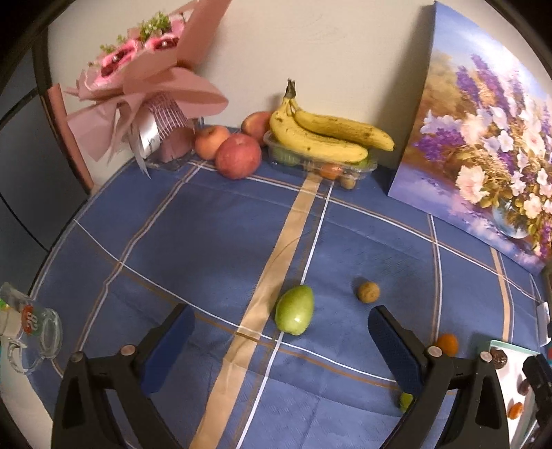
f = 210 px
**Question:** A robot must reject the incorrect claim about distance to the camera. Which does it reject: the green pear at x=296, y=304 is nearer or the red fruit at x=238, y=155 is nearer?
**Answer:** the red fruit is nearer

**Question:** Relative to the red fruit at x=238, y=155, does the green pear at x=296, y=304 belong to the foreground or the background of the shot?
**Answer:** the foreground

